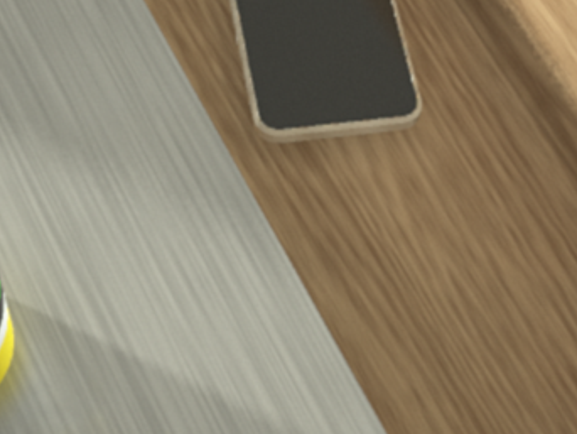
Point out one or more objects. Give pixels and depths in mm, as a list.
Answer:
- phone [311,2]: 632 mm

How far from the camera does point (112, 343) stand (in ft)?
1.33

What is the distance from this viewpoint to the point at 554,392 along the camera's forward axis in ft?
1.80

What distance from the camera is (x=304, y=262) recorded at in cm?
57.4

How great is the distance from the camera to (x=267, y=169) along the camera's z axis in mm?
596

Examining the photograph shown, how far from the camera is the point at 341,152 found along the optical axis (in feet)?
1.98

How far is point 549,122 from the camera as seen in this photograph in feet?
1.98

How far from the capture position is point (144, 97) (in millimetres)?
449

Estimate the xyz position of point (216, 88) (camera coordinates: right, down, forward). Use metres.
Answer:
(-0.030, -0.054, 0.615)

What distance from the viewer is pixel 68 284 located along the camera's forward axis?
414mm
